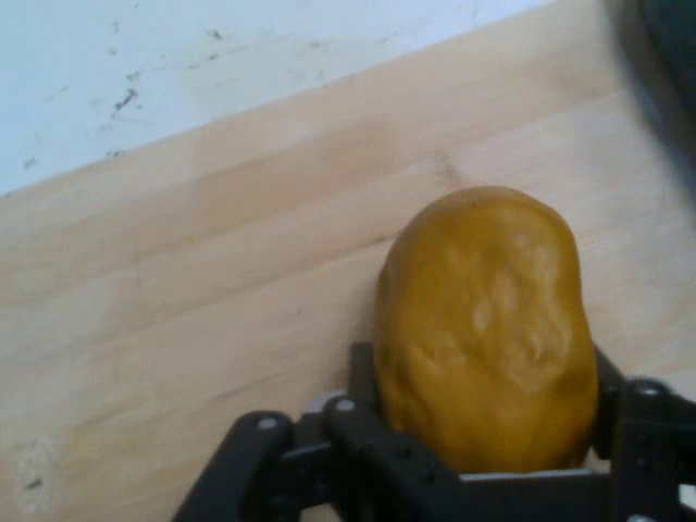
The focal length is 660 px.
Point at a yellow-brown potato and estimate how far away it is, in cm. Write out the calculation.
Pixel: (484, 353)
Edge pixels: (376, 343), (586, 320)
Size in the image = sqrt((586 - 376)^2 + (343 - 320)^2) = 211 px
Actual size ≈ 4.8 cm
Depth = focal length * actual size / size in the image = 660 * 4.8 / 211 = 15.0 cm
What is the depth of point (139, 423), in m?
0.211
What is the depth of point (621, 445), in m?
0.115
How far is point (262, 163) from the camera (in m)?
0.243
